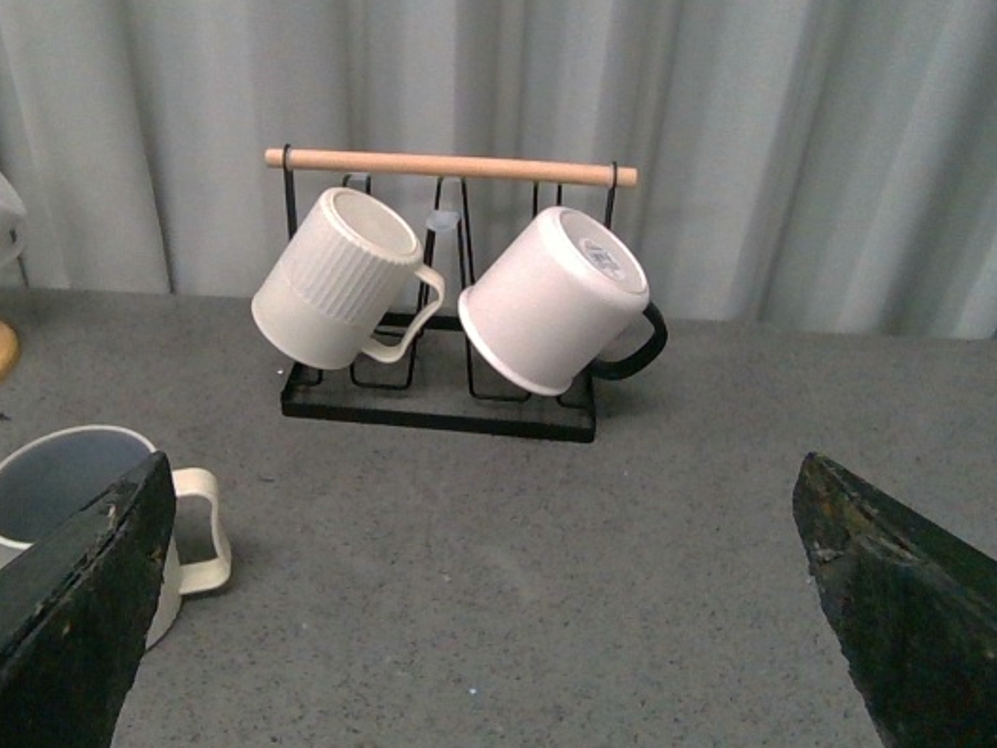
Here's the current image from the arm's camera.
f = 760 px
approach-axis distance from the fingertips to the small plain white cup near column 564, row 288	31 cm
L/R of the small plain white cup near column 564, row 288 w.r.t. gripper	Right
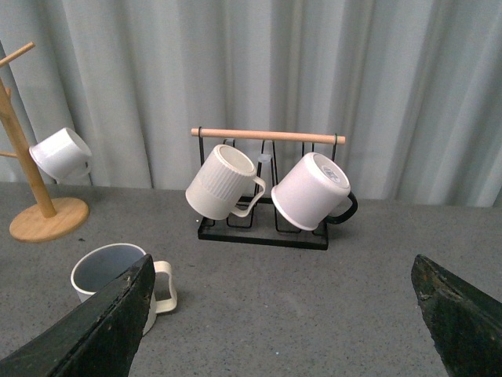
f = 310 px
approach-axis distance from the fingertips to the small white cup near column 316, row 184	31 cm
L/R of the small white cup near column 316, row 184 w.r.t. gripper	Right
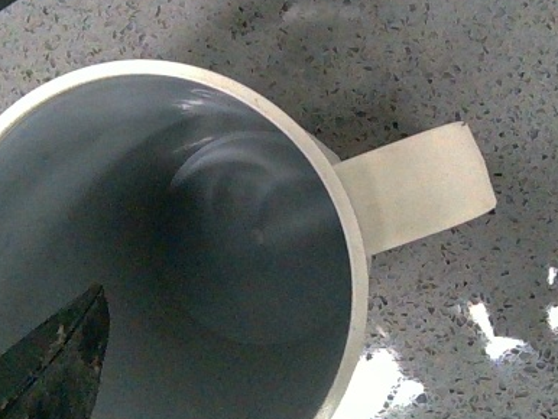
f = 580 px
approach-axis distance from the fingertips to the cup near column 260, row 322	7 cm
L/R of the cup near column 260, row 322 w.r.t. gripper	Left
